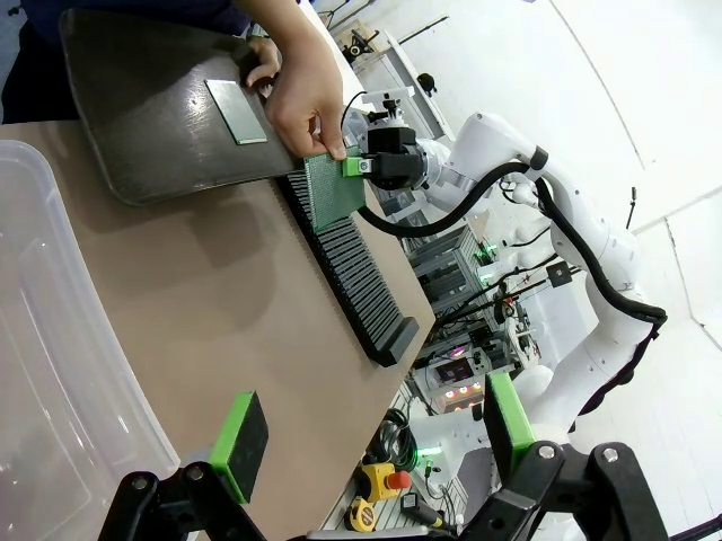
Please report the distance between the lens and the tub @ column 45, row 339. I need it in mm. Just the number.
282
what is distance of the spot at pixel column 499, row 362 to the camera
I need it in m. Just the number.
2.726
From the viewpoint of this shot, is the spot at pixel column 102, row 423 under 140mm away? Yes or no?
no
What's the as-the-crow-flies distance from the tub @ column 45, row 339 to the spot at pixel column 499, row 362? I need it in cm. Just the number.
279.9
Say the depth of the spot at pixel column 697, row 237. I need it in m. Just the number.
3.346
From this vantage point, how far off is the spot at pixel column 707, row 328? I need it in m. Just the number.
3.378
